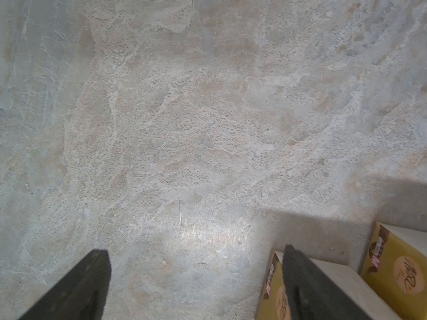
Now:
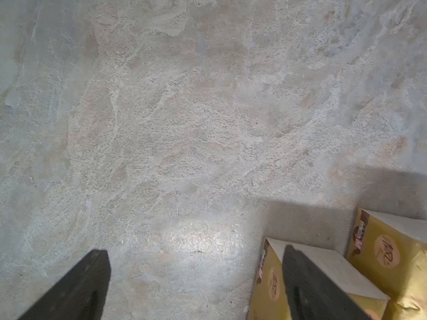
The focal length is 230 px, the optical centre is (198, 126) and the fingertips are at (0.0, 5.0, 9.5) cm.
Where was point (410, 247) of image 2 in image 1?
out of view
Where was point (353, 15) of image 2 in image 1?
[381, 8]
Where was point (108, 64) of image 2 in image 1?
[106, 63]
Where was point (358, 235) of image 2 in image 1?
[376, 252]
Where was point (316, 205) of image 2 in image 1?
[330, 217]
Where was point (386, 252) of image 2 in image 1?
[408, 276]
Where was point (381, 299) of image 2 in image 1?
out of view
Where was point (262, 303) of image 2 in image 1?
out of view
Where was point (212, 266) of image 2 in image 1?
[217, 279]
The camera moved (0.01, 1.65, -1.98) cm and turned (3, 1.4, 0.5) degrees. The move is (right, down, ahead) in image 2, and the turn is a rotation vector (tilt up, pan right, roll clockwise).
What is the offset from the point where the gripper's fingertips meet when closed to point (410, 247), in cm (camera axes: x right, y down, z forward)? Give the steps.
Same point in image 1: out of view, so can't triangulate
Depth ~ 18.4 cm
Right of the camera ~ 17.0 cm
Down from the camera ~ 9.0 cm
Offset = (right, down, depth) - fingertips = (17.0, 9.0, 18.4) - (0.0, 5.0, 9.5) = (17.0, 4.0, 8.9) cm
Would closing now pinch that exact spot? no
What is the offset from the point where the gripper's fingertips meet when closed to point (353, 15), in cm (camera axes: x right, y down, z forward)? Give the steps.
Same point in image 1: (381, 8)
Lens distortion: small
With the camera's turn undone = (381, 8) rotated by (-3, -1.4, -0.5) degrees = (367, 23)
Shift in x = 367 - 353 = 14 px
Pixels from centre = 367 - 198 = 169 px
Depth = (focal length * move right - pixels from centre * move ahead) / shift = (230 * 0.01 - 169 * (-1.98)) / 14 = (2.3 - (-334.62)) / 14 = 336.92 / 14 = 24.1 cm
Right of the camera ~ 16.2 cm
Down from the camera ~ -10.9 cm
Offset = (right, down, depth) - fingertips = (16.2, -10.9, 24.1) - (0.0, 5.0, 9.5) = (16.2, -15.9, 14.6) cm
Would closing now pinch that exact spot? no
